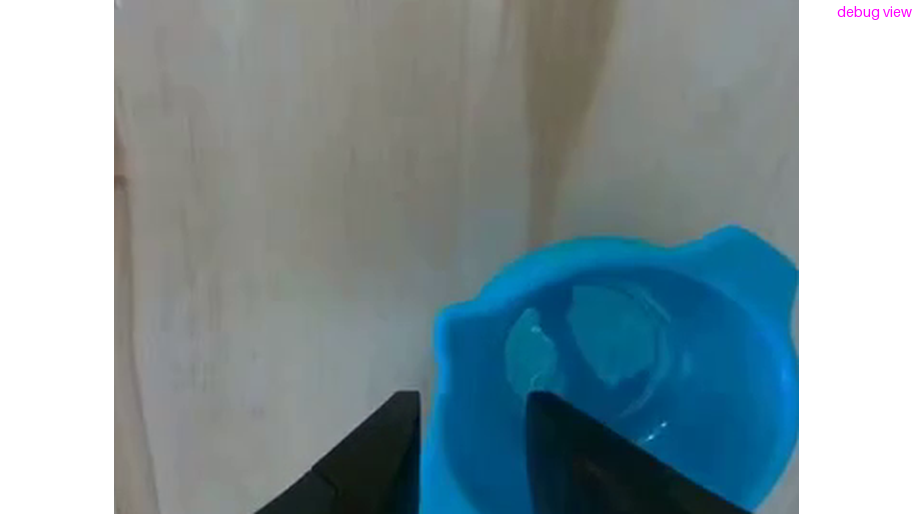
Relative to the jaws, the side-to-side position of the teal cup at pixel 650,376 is 4.0 centimeters right.
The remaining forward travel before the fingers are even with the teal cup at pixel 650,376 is 2.9 centimeters.
